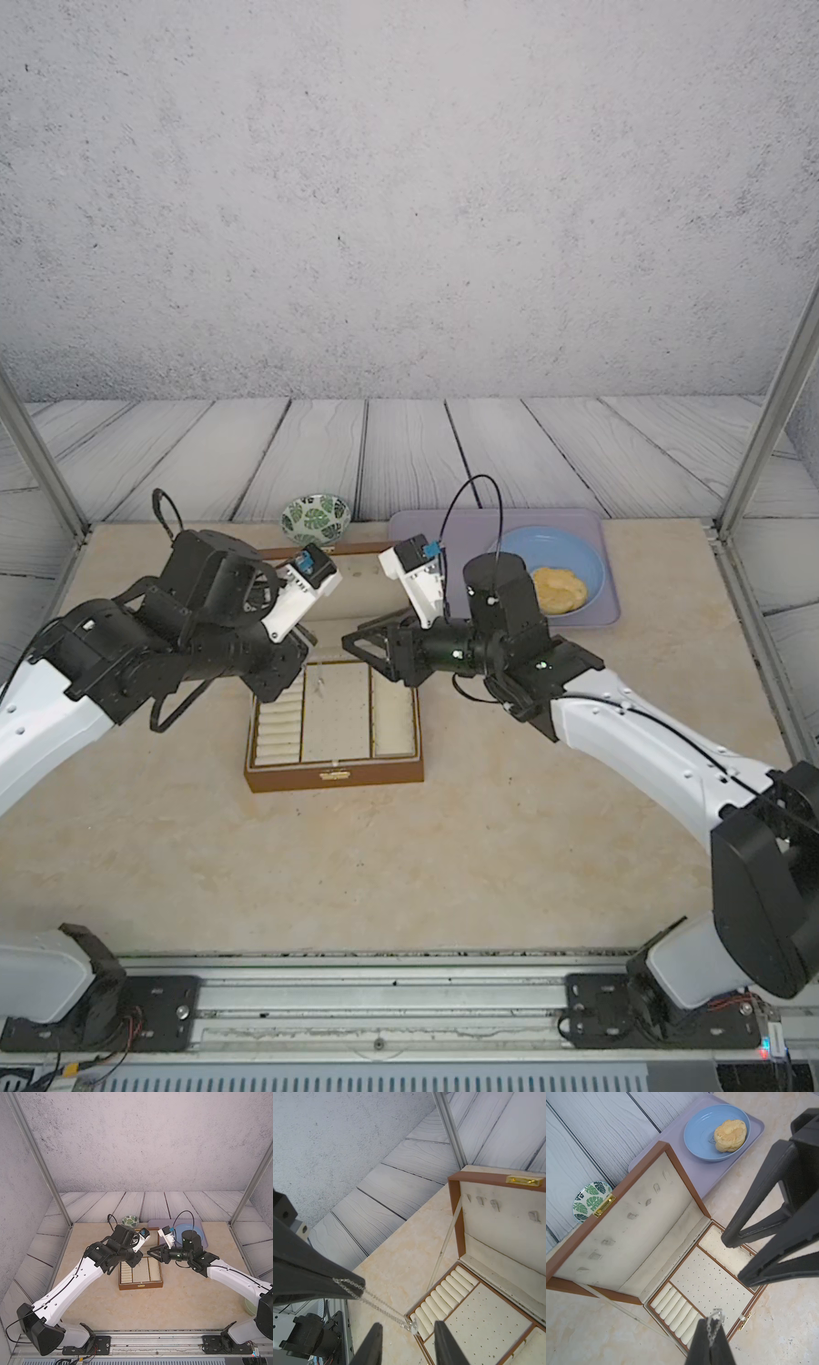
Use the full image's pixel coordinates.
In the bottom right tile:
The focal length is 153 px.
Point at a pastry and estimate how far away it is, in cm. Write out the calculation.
Location: (730, 1136)
Edges: (714, 1136), (746, 1135)
Size in the image = √((746 - 714)² + (1136 - 1135)²) = 32 px
Real size ≈ 8.9 cm
Depth = focal length × real size / size in the image = 153 × 8.9 / 32 = 42.6 cm
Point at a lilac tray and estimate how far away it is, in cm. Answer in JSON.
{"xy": [693, 1170], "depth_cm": 45.6}
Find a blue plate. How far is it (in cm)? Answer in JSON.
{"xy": [700, 1139], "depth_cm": 48.3}
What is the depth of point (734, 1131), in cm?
42.7
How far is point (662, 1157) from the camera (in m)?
0.225
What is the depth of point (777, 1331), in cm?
31.6
